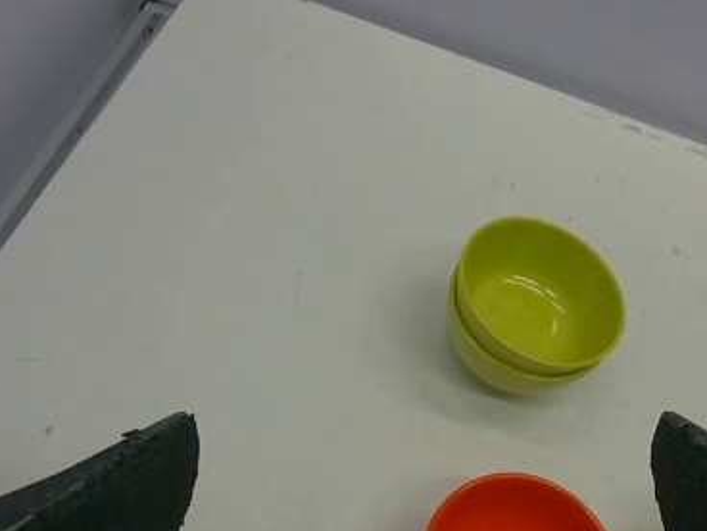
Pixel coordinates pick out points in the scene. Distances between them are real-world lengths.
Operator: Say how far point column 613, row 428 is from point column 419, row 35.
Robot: Measured in 3D, the distance from point column 613, row 428 to point column 419, row 35 is 0.430 m.
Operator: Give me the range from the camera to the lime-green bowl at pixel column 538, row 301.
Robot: The image puts the lime-green bowl at pixel column 538, row 301 at a depth of 0.509 m.
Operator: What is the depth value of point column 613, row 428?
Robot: The depth at point column 613, row 428 is 0.491 m.
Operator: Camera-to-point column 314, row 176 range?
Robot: Point column 314, row 176 appears at a camera distance of 0.592 m.
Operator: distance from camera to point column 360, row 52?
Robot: From the lens, point column 360, row 52 is about 0.699 m away.
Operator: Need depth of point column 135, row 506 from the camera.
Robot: The depth of point column 135, row 506 is 0.125 m.
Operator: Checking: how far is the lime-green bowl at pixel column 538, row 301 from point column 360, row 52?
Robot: distance from the lime-green bowl at pixel column 538, row 301 to point column 360, row 52 is roughly 0.310 m
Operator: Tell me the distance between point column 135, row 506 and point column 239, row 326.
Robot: As the crow flies, point column 135, row 506 to point column 239, row 326 is 0.373 m.
